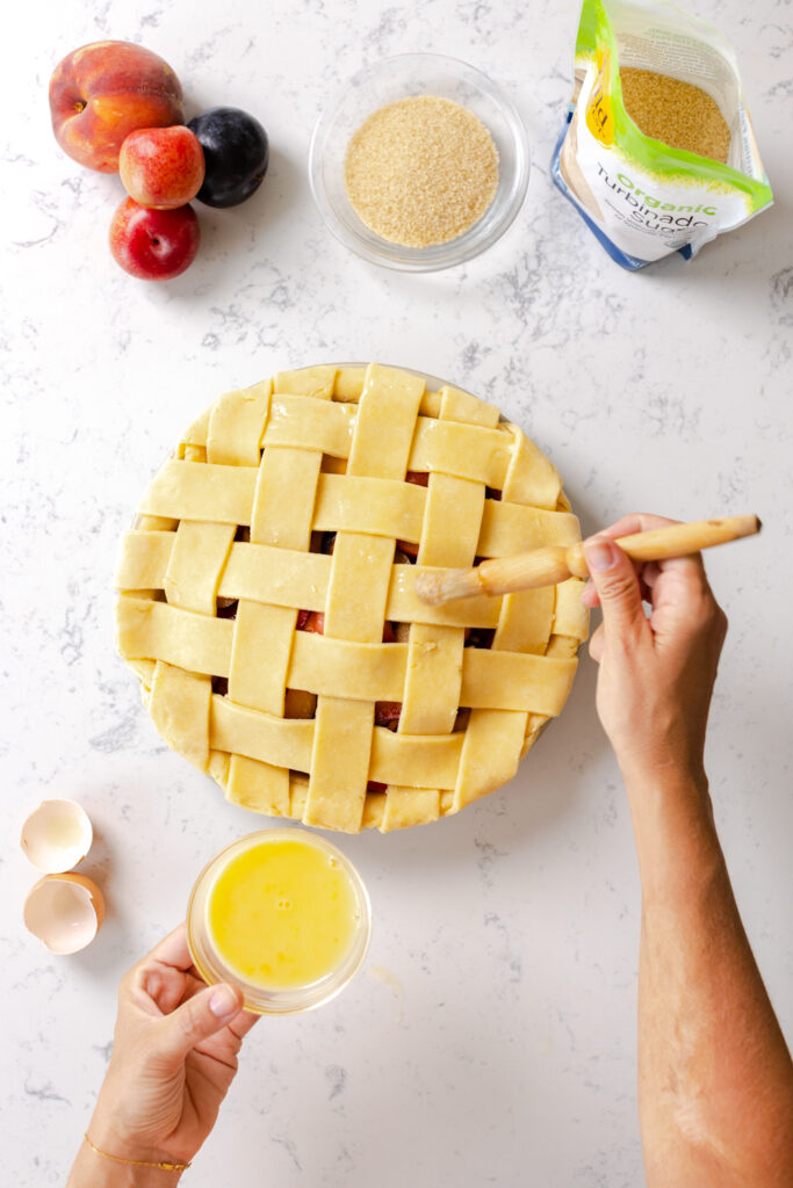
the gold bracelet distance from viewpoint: 73 cm
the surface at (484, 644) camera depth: 76 cm
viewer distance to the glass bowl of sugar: 79 cm
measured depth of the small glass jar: 72 cm
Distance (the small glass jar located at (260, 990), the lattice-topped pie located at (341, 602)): 20 cm
